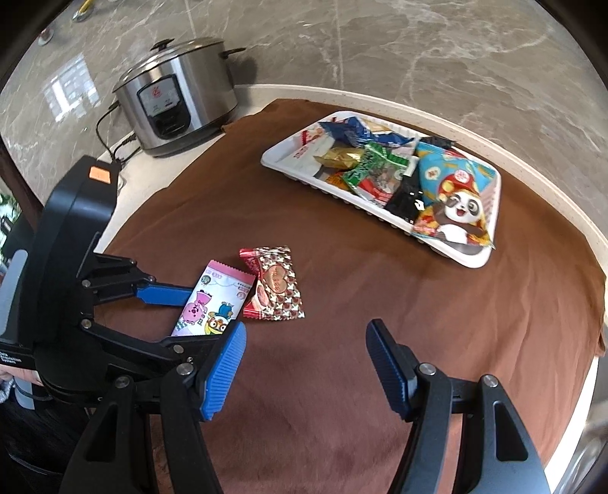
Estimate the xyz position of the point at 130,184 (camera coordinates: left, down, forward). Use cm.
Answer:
(36.0, -15.9, 35.9)

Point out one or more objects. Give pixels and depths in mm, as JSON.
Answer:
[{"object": "tray", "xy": [478, 251], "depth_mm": 161}, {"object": "steel rice cooker", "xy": [179, 99], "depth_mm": 285}, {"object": "brown cloth", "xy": [380, 285], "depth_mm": 189}]

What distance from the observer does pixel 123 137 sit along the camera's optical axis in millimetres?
412

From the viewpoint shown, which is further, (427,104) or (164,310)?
(427,104)

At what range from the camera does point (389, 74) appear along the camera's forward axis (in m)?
0.253

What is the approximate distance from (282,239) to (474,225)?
0.582ft

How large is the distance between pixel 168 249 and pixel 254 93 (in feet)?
1.449

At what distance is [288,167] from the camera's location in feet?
0.855

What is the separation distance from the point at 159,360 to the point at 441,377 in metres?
0.135

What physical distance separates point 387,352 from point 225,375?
2.62 inches

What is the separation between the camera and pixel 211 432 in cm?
13.2

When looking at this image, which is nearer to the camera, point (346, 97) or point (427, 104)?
point (427, 104)

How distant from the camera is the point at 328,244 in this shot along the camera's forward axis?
21.7cm

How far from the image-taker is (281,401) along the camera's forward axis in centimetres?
14.6

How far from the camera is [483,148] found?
0.230 meters

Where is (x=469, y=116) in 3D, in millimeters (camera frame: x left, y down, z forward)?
(-236, -209, 220)

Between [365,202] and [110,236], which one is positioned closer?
[365,202]

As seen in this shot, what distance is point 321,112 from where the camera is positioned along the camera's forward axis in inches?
13.76
